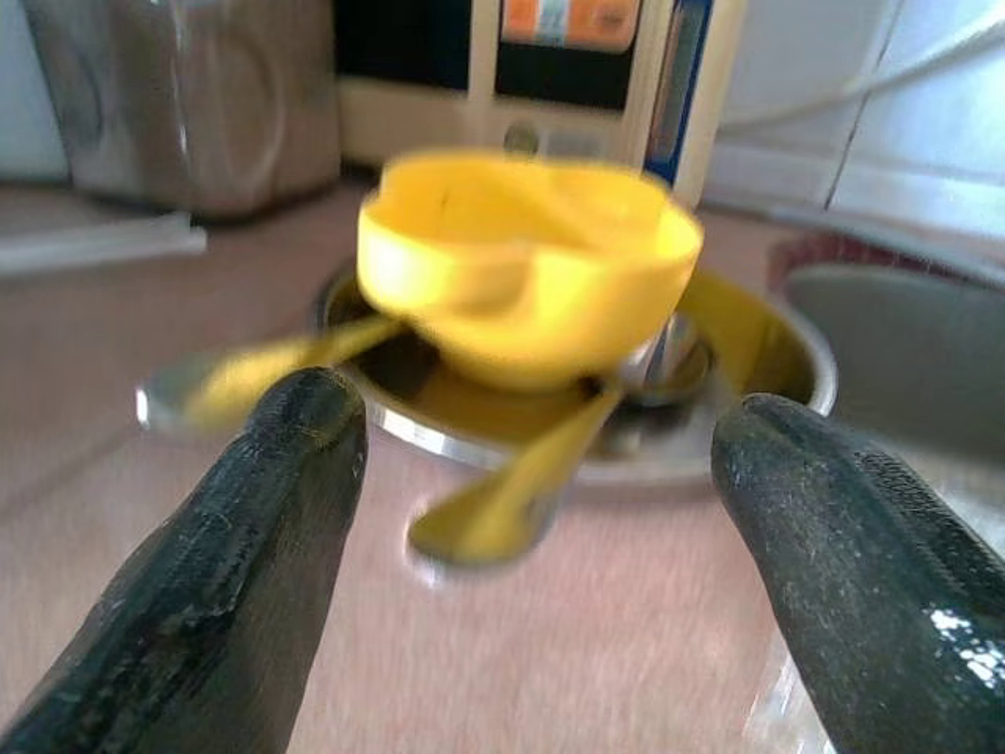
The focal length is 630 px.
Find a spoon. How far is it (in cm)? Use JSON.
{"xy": [204, 393], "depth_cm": 12.3}
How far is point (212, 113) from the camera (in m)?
0.281
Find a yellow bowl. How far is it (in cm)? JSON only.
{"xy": [536, 267], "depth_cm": 16.5}
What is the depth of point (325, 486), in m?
0.079
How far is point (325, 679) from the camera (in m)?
0.124
